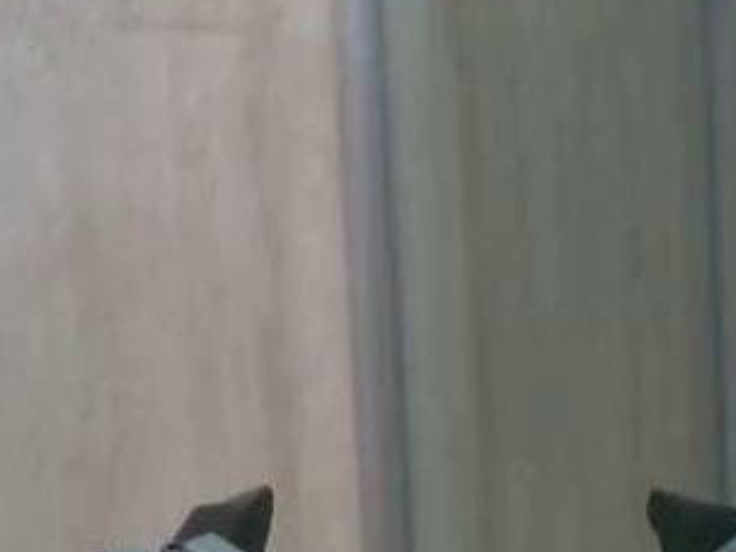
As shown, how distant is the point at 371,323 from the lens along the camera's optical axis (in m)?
0.765

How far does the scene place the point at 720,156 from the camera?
47.3 centimetres

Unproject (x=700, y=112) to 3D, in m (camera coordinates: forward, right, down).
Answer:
(0.486, 0.213, -0.078)

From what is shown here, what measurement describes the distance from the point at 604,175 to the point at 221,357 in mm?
353

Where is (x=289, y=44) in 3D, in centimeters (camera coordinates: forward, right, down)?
(73.6, -7.1, -16.2)

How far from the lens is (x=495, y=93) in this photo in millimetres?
645

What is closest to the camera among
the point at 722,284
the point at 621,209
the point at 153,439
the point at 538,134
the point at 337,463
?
the point at 722,284

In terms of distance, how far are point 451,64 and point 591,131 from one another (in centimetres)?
16.5

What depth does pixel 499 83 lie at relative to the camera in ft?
2.097

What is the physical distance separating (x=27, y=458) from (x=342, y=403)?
0.917 feet

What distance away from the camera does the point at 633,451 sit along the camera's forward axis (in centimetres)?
55.2

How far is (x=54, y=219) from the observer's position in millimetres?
639

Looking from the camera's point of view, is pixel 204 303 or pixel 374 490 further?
pixel 374 490

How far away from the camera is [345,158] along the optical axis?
76.3 cm

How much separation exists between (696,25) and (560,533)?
0.307 m

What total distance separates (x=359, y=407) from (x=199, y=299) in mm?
179

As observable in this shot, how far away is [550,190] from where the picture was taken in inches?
23.69

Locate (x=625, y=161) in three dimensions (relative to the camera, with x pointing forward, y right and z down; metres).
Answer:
(0.541, 0.182, -0.061)

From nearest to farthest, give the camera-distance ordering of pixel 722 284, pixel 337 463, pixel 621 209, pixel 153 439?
1. pixel 722 284
2. pixel 621 209
3. pixel 153 439
4. pixel 337 463

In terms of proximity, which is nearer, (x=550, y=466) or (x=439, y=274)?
(x=550, y=466)

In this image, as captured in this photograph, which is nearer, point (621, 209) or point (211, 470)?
point (621, 209)

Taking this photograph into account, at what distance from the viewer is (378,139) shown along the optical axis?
2.452ft

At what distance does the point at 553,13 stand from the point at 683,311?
0.650 feet
